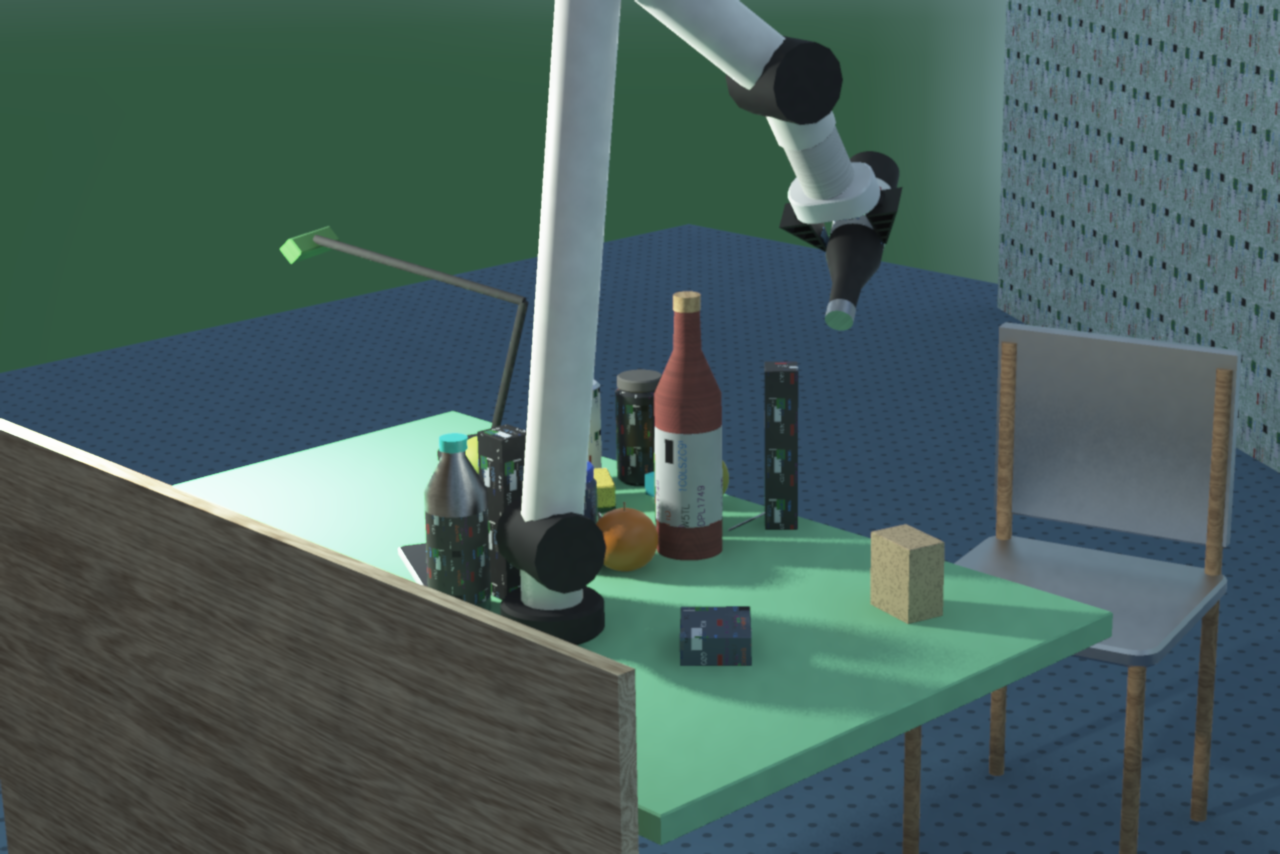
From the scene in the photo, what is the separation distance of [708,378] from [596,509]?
0.195 m

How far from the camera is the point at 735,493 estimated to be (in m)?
5.792

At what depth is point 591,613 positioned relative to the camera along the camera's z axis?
2361 mm

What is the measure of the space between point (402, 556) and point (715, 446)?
37.9cm

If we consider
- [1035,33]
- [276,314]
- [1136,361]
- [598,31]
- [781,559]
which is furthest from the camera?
[276,314]

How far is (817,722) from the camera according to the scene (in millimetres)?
2168

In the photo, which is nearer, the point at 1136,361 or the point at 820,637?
the point at 820,637

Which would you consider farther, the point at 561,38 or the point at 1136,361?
the point at 1136,361

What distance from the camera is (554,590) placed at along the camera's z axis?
2.338 meters

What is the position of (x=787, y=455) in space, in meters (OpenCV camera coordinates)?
(0.172, 0.033, 2.665)

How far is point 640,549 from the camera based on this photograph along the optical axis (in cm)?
253.6

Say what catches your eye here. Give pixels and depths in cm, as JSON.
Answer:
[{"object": "bottle", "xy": [457, 526], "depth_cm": 240.5}]

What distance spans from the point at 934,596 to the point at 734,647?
0.247 metres

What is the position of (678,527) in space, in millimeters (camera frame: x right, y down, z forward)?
(44, 114, 2589)

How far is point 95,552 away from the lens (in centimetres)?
251.2

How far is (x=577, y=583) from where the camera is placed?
235.0 centimetres

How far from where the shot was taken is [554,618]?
2344 millimetres

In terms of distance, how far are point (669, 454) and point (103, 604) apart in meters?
0.648
